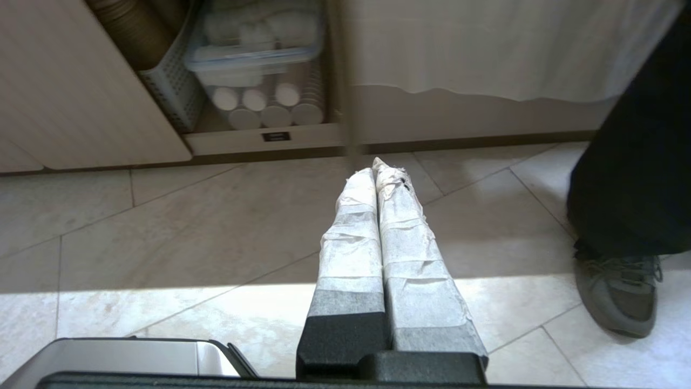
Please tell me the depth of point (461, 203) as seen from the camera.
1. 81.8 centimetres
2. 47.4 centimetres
1. 81.8 centimetres

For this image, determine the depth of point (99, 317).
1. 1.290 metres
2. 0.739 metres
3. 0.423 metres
2. 0.739 metres

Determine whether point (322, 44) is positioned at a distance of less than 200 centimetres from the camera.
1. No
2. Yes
2. Yes

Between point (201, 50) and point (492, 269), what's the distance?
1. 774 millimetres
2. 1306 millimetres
1. 774 millimetres

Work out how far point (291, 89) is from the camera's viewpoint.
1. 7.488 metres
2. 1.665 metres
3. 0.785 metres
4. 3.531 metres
3. 0.785 metres

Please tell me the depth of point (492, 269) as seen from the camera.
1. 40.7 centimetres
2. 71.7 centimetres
2. 71.7 centimetres

